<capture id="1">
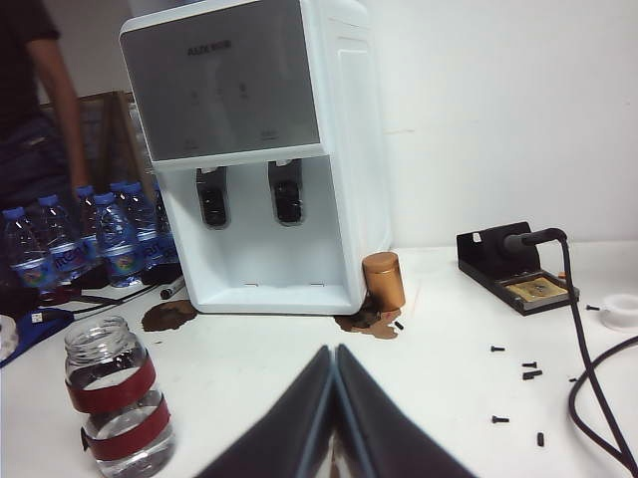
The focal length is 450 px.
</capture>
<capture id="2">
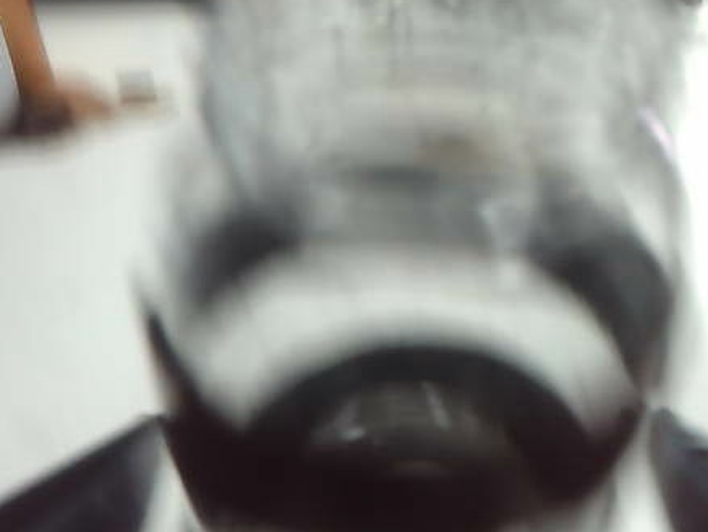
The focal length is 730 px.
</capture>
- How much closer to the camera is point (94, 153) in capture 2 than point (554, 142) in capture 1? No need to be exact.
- 36 cm
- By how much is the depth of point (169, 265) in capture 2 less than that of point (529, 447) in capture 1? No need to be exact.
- 10 cm
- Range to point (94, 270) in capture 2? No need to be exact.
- 26 cm
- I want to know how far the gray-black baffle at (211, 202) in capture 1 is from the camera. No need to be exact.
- 58 cm
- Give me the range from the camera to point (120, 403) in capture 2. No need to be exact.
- 21 cm
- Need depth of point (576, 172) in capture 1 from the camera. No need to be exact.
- 68 cm
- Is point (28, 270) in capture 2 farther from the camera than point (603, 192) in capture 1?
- Nope
